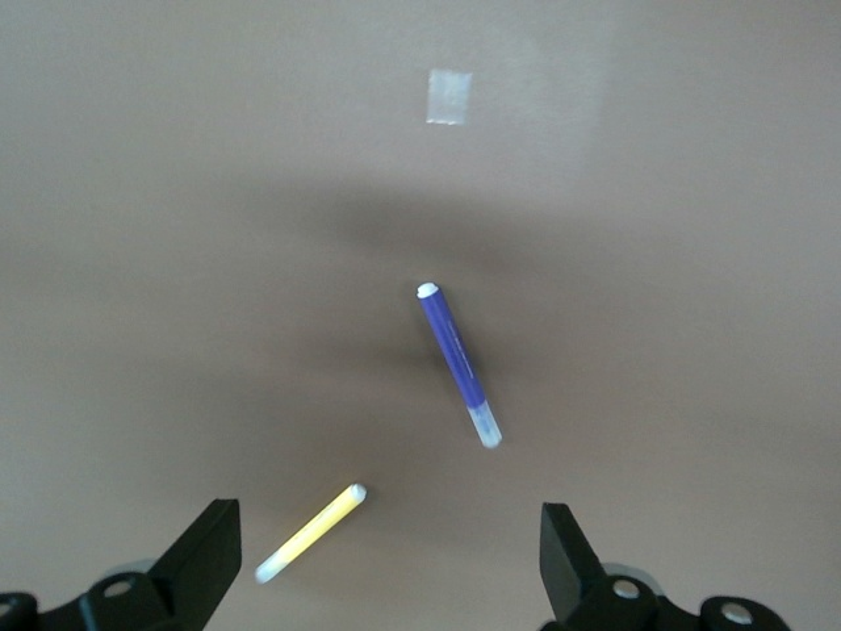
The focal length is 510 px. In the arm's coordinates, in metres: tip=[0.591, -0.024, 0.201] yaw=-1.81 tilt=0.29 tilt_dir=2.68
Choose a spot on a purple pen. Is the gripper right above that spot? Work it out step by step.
Purple pen: pixel (430, 296)
Where the gripper would land: (427, 305)
Error right in the picture ≈ 0.002 m
Error up in the picture ≈ 0.007 m
Picture right, in the arm's axes = (cos(yaw), sin(yaw)) = (cos(-1.81), sin(-1.81)) = (-0.237, -0.972)
Picture up, in the arm's axes = (-sin(yaw), cos(yaw)) = (0.972, -0.237)
Move = error right × picture right + error up × picture up = 0.002 × (-0.237, -0.972) + 0.007 × (0.972, -0.237) = (0.006, -0.004) m
Goal = tip + move = (0.591, -0.024) + (0.006, -0.004) = (0.597, -0.028) m
Distance to move = √(0.006² + (-0.004)²) = 0.007 m
Lined up (within 0.02 m)? 0.007 < 0.02, so yes
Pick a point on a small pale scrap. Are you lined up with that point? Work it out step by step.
Small pale scrap: pixel (448, 84)
Where the gripper would land: (427, 305)
Error right in the picture ≈ 0.016 m
Error up in the picture ≈ 0.139 m
Picture right, in the arm's axes = (cos(yaw), sin(yaw)) = (cos(-1.81), sin(-1.81)) = (-0.237, -0.972)
Picture up, in the arm's axes = (-sin(yaw), cos(yaw)) = (0.972, -0.237)
Move = error right × picture right + error up × picture up = 0.016 × (-0.237, -0.972) + 0.139 × (0.972, -0.237) = (0.131, -0.048) m
Goal = tip + move = (0.591, -0.024) + (0.131, -0.048) = (0.722, -0.072) m
Distance to move = √(0.131² + (-0.048)²) = 0.140 m
Lined up (within 0.02 m)? 0.140 ≥ 0.02, so no
